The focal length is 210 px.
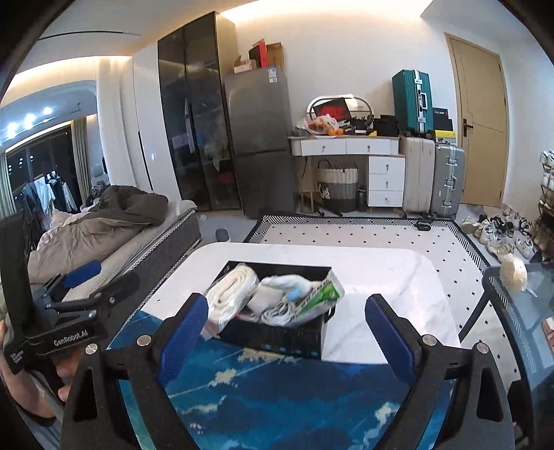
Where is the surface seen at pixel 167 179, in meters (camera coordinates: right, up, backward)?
(-1.360, 0.681, -2.074)

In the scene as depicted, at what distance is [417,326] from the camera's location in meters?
0.26

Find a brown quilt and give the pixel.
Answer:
(103,221)

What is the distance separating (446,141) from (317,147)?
122.9 centimetres

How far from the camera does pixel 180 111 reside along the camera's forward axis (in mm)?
1686

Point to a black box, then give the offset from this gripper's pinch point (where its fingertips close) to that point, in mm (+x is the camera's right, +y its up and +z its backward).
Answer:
(277, 338), offset (-13, -81, -107)

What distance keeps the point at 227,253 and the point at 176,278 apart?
13.8cm

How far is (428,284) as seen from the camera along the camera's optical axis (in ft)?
1.08

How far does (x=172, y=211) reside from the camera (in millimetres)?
1081

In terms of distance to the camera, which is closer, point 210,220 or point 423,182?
point 423,182

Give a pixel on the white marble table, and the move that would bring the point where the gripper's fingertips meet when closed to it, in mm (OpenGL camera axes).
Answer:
(381, 273), offset (179, -28, -250)

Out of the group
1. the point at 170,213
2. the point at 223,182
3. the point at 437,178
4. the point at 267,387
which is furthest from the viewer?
the point at 223,182

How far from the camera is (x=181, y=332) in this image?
0.253 feet

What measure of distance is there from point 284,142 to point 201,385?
1726 millimetres

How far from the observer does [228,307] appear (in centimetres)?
23.7

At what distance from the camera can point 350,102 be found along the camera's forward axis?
1.61m

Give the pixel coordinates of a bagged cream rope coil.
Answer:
(232, 289)

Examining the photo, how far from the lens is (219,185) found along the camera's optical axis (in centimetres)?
206.2

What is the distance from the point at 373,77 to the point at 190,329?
2.33 m

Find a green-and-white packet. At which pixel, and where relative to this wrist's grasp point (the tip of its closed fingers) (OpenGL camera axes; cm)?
(320,294), offset (3.6, -2.6, -10.7)

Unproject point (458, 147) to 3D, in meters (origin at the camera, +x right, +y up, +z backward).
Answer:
(1.524, 0.820, -1.295)

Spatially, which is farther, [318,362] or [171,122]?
[171,122]

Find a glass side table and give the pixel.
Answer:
(519, 294)
